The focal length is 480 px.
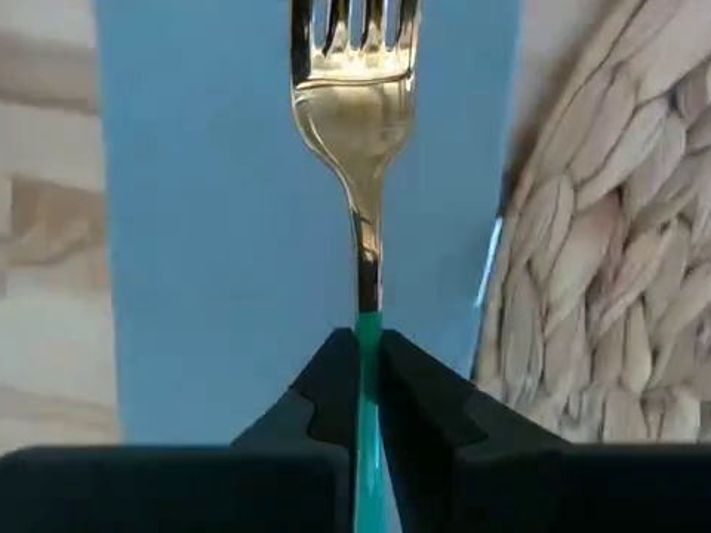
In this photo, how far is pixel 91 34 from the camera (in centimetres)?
13.7

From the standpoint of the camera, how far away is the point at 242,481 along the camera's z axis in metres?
0.033

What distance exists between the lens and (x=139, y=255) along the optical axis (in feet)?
0.496

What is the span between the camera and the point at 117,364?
15.9cm

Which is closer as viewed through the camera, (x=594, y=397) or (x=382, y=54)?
(x=382, y=54)

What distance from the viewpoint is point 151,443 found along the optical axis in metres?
0.165

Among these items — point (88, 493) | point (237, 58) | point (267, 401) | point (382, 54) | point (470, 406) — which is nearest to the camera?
point (88, 493)

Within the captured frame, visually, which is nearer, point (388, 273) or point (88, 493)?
point (88, 493)

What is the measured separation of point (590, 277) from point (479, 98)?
2.47 inches

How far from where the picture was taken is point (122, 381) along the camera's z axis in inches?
6.29

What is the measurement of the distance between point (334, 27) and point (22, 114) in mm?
113

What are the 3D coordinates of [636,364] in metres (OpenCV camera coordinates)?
(0.087, 0.031, 0.153)

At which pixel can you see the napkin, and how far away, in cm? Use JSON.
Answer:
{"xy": [206, 222], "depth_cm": 14.8}

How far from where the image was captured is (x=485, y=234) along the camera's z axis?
14.8cm

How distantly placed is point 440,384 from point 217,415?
0.110 metres

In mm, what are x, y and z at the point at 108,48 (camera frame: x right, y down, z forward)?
(-73, -65, 137)

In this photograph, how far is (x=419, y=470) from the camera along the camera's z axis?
71mm
